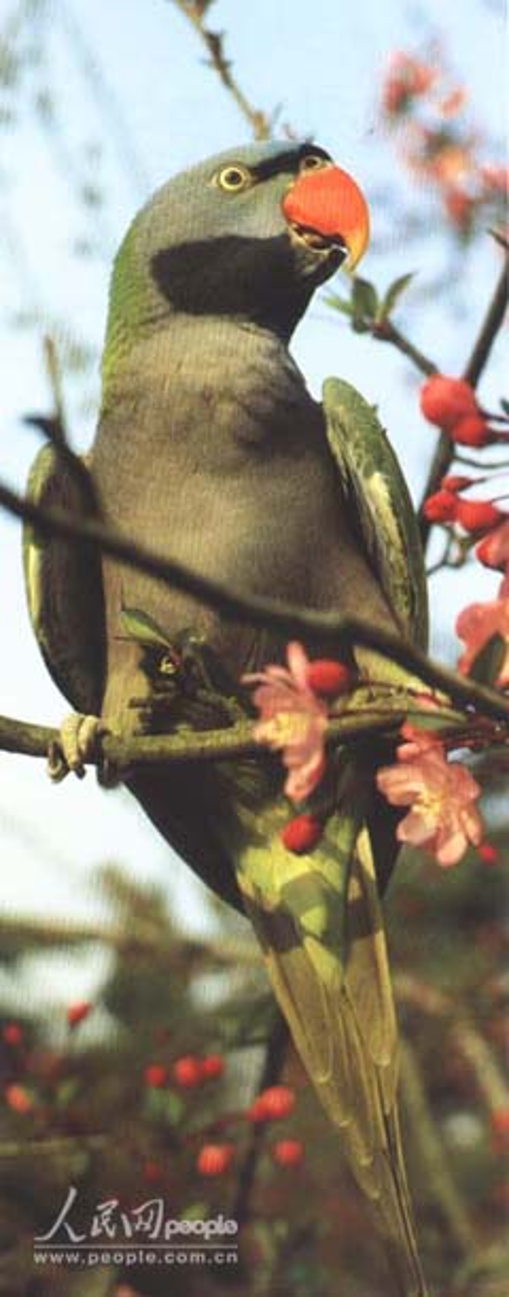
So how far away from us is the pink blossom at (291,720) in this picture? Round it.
Around 72 centimeters.

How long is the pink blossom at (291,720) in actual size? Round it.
close to 4 centimeters

